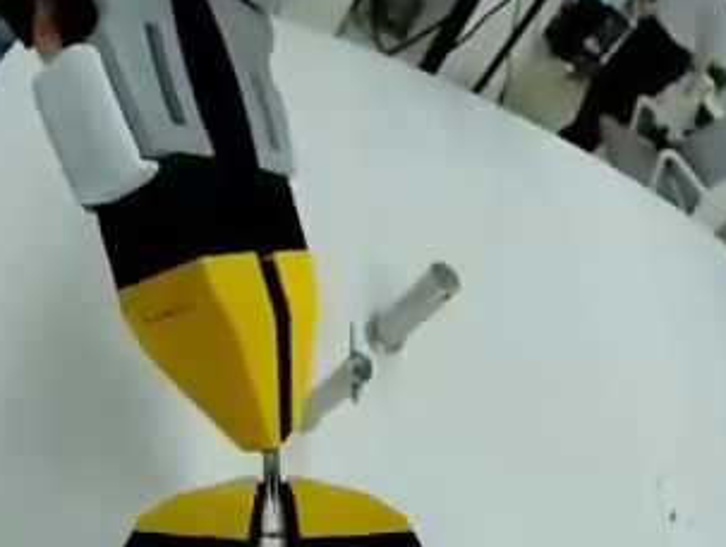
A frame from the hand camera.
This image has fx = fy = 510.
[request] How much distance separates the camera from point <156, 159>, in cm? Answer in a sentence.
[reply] Point <156, 159> has a depth from the camera of 8.8 cm.
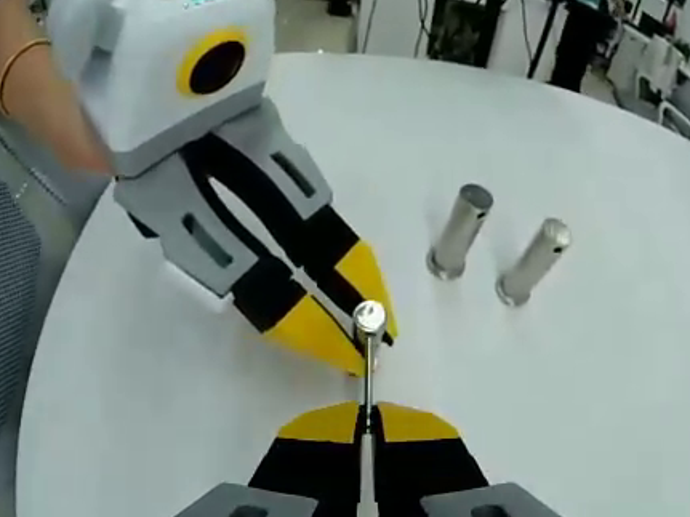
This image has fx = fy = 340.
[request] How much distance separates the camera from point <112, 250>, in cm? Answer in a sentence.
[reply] Point <112, 250> has a depth from the camera of 21.5 cm.
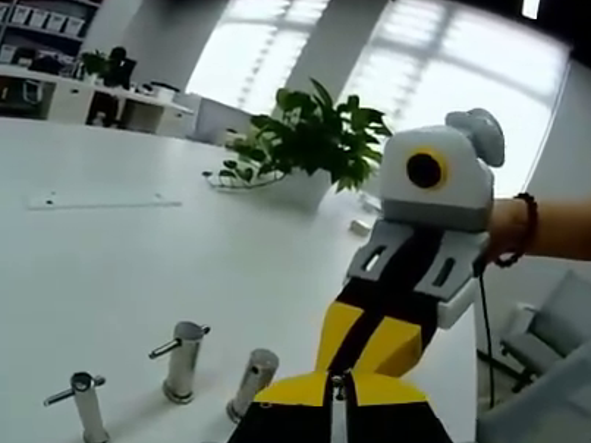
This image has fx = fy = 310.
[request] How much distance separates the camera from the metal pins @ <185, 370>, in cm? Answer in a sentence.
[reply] The metal pins @ <185, 370> has a depth from the camera of 18.1 cm.
